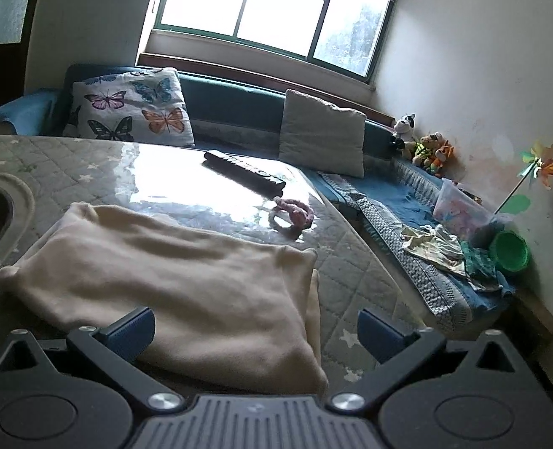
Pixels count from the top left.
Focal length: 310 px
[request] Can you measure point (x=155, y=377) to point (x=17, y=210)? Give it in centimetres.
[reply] 28
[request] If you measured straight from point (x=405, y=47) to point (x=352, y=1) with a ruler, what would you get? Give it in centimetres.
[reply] 68
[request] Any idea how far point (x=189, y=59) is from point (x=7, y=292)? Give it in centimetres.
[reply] 246
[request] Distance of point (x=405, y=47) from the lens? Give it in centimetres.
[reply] 230
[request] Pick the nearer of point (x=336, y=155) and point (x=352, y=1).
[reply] point (x=336, y=155)
